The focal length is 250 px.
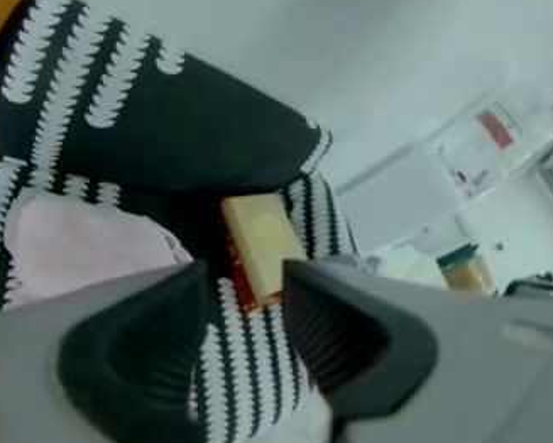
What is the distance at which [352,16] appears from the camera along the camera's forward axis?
0.449 meters

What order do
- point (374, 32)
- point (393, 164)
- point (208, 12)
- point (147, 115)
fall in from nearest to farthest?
point (208, 12) < point (147, 115) < point (374, 32) < point (393, 164)

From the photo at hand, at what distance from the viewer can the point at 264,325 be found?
69.4cm

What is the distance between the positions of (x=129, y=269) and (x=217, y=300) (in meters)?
0.269

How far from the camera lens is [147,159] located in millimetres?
502

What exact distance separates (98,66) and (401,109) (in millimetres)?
912

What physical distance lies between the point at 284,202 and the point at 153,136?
1.453 feet

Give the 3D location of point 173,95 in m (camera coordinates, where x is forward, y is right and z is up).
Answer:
(0.421, -0.197, 0.236)

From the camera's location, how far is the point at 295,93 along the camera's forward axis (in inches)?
24.43

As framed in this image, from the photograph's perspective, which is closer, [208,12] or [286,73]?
[208,12]

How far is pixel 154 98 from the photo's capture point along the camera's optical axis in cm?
40.5

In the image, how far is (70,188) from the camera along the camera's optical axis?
1.473 feet

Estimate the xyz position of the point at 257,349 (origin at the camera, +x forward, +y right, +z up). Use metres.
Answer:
(0.654, -0.039, -0.323)

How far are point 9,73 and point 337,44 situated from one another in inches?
27.14

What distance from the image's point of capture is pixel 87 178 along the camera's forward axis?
0.480 meters

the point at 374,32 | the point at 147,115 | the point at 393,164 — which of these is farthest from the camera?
the point at 393,164

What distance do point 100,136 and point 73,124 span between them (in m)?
0.058

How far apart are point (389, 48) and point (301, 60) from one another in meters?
0.264

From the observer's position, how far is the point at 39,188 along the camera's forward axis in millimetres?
401

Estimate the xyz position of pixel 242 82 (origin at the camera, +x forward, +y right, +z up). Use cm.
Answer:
(51.2, -7.0, 31.1)

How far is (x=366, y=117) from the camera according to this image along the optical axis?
2.607ft

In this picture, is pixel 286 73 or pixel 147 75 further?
pixel 286 73

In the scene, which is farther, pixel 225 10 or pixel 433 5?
pixel 433 5
